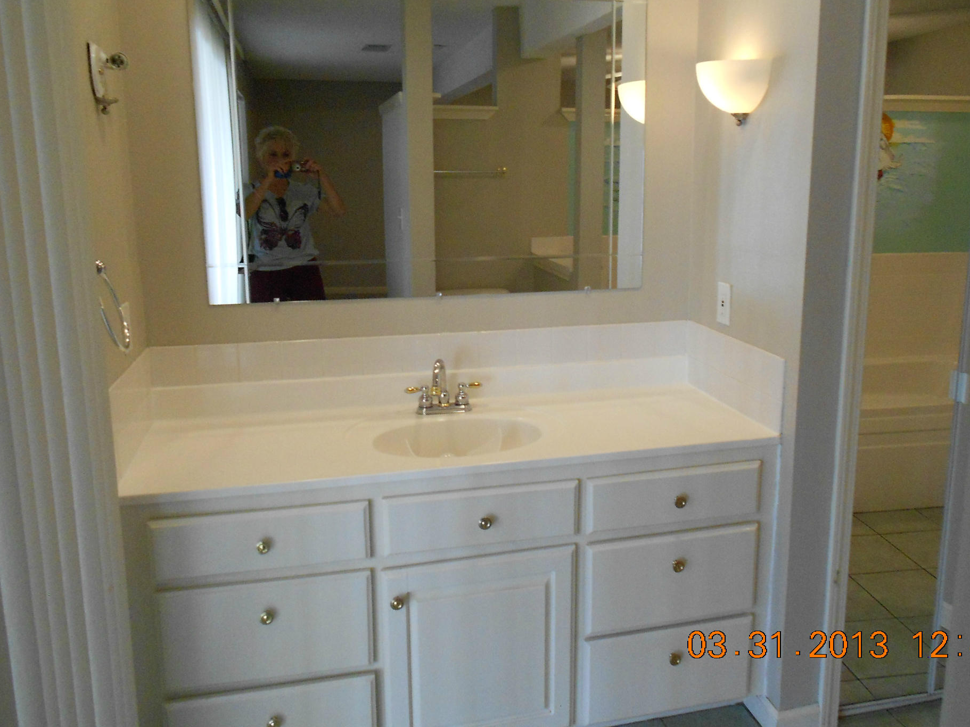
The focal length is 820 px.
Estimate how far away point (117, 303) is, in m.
1.569
